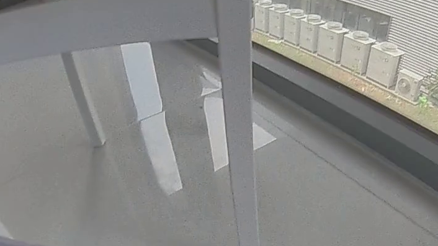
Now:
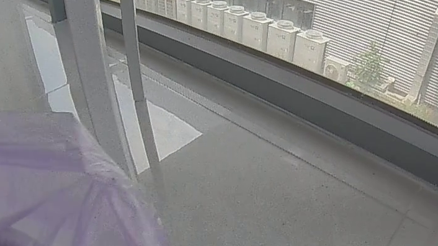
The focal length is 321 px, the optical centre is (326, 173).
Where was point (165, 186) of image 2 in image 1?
[268, 229]
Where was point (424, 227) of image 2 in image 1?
out of view
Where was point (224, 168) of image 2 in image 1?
[326, 215]
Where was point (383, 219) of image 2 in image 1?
out of view
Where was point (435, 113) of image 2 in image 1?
out of view
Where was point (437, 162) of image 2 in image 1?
out of view
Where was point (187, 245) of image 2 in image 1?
out of view
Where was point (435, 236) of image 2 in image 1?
out of view
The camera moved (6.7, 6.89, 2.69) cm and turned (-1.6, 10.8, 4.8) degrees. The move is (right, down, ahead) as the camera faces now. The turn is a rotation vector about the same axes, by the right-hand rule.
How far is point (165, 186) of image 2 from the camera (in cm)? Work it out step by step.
In image 1: (268, 229)
Lens distortion: too large to triangulate
Depth by eye: about 45.6 cm
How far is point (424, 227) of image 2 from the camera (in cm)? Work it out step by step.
In image 1: out of view, so can't triangulate
Depth by eye: about 47.4 cm
